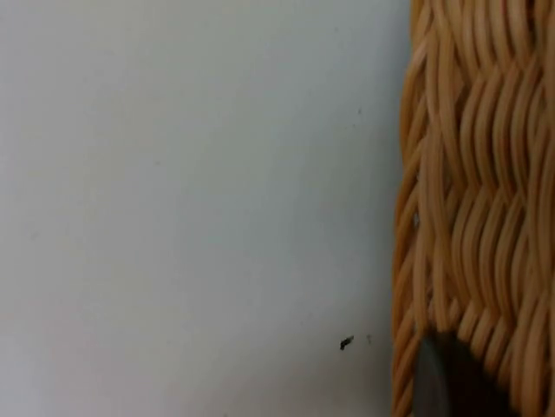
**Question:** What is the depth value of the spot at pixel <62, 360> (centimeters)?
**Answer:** 14.4 cm.

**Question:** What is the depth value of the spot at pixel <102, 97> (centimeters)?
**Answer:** 14.3 cm.

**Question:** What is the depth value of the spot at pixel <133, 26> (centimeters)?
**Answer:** 14.5 cm.

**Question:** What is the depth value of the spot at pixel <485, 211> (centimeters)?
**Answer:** 11.6 cm.

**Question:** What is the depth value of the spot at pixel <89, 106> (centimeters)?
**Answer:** 14.2 cm.

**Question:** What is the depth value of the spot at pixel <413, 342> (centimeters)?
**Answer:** 12.9 cm.

